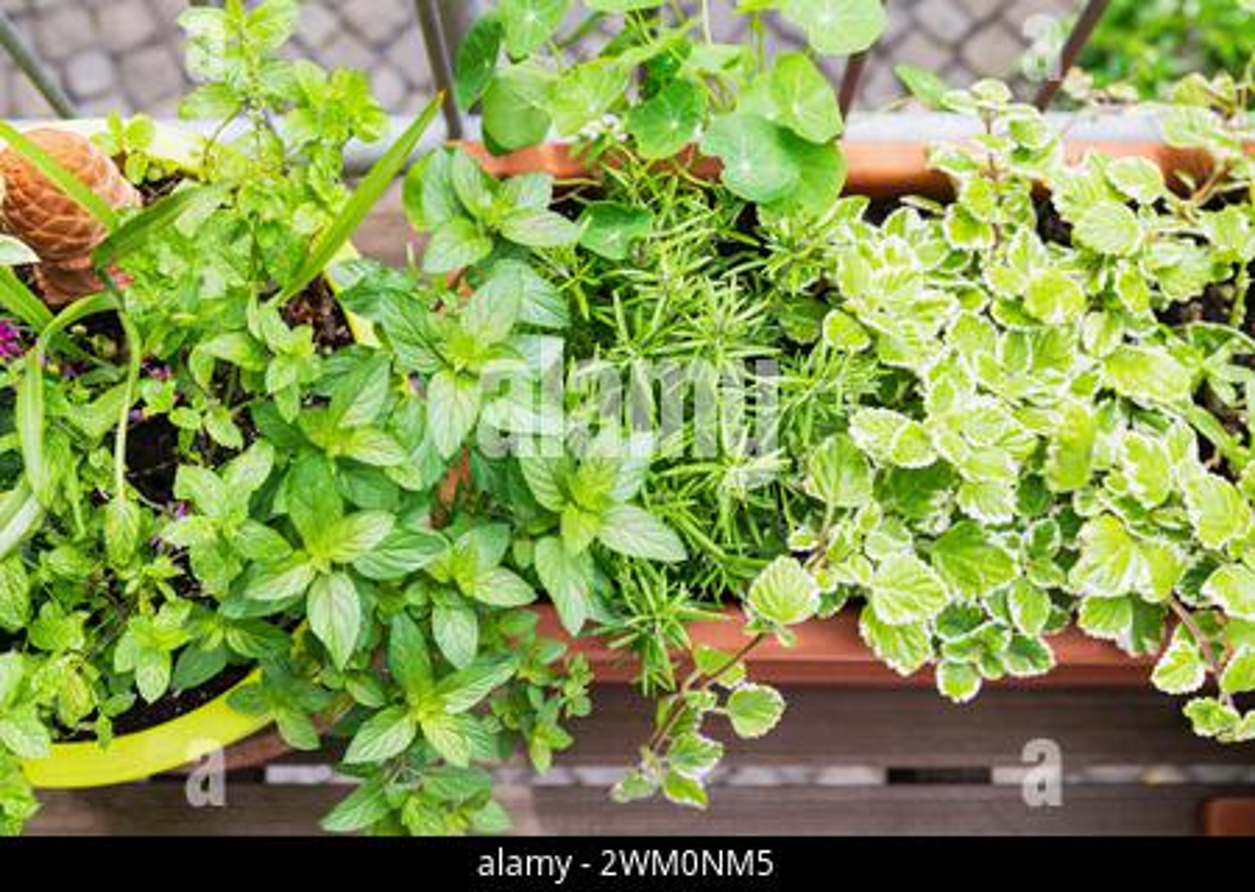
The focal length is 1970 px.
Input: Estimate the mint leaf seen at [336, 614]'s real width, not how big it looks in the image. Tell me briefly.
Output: My estimate is 0.024 m.
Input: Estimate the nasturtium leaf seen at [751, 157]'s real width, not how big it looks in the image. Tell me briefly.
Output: My estimate is 0.054 m.
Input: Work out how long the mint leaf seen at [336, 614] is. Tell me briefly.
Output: It's about 0.045 m long.
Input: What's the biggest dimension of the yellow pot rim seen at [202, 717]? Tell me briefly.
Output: Around 0.358 m long.
